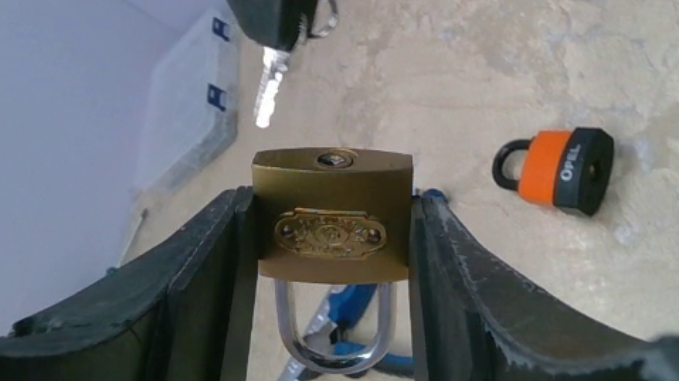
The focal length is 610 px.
So in this shot, is the orange-and-black padlock at (569, 156) right or left of the brass padlock at (330, 191)? -> Right.
Would the robot find the orange-and-black padlock at (569, 156) too wide for its fingers, which open to 9cm? -> No.
Where is the orange-and-black padlock at (569, 156) relative to the key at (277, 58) in the image, left or right? -> Right.
